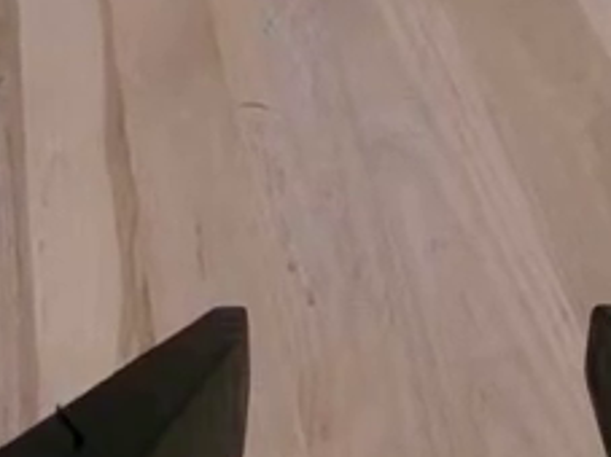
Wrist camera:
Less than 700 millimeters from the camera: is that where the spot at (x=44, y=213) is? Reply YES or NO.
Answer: YES
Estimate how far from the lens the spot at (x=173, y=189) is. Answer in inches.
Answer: 13.5 inches
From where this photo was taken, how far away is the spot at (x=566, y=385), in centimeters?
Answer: 26.3 centimeters
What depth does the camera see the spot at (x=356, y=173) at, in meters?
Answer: 0.319 meters
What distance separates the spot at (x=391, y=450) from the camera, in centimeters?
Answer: 27.1 centimeters
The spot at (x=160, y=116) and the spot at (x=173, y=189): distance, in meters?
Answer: 0.037 meters
